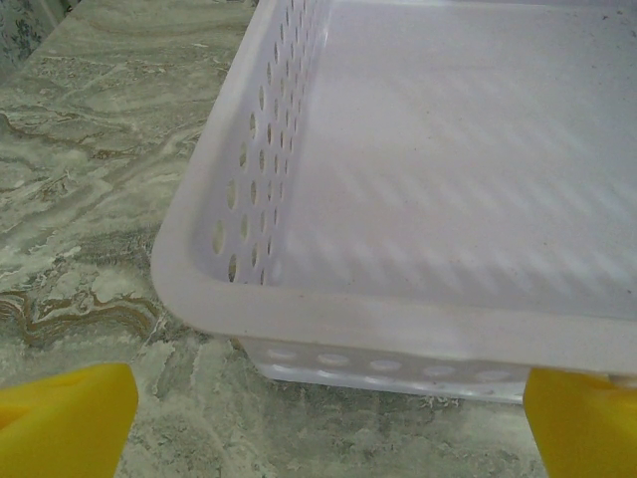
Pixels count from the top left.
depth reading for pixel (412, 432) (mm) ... 134
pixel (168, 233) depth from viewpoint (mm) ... 83
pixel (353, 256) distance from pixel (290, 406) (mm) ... 67
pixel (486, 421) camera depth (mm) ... 135
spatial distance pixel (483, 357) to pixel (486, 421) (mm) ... 82
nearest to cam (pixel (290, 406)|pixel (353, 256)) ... pixel (290, 406)
